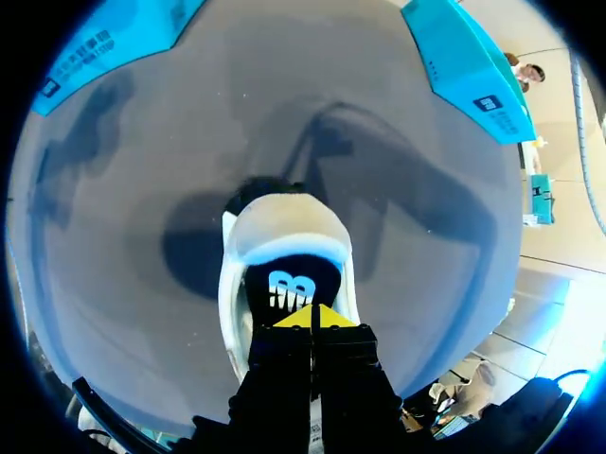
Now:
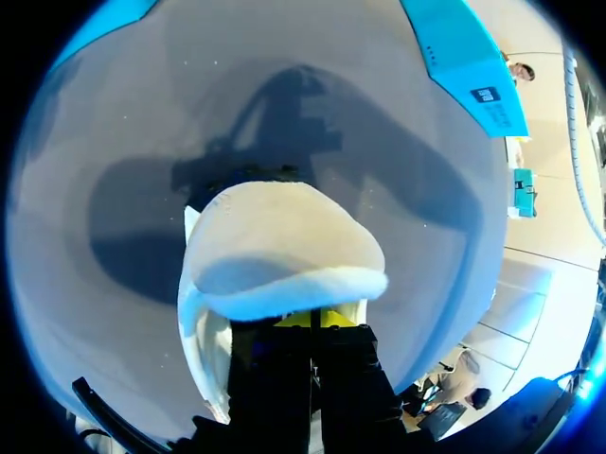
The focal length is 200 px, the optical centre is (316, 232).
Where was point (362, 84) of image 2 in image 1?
[367, 108]
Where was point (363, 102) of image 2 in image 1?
[368, 125]
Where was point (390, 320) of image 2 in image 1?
[397, 324]
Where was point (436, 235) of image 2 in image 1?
[443, 245]
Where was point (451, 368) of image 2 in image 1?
[467, 380]
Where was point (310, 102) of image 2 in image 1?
[320, 129]
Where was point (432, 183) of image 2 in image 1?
[437, 196]
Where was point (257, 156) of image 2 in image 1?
[276, 178]
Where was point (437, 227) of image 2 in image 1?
[444, 237]
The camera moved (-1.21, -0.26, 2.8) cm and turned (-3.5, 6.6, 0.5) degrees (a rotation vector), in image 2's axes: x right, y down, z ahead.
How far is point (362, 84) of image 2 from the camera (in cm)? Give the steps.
Same point in image 1: (367, 108)
Lens distortion: too large to triangulate
Estimated depth ≈ 16.2 cm
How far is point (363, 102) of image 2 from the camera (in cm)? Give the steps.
Same point in image 1: (368, 125)
Lens distortion: too large to triangulate
Estimated depth ≈ 16.6 cm
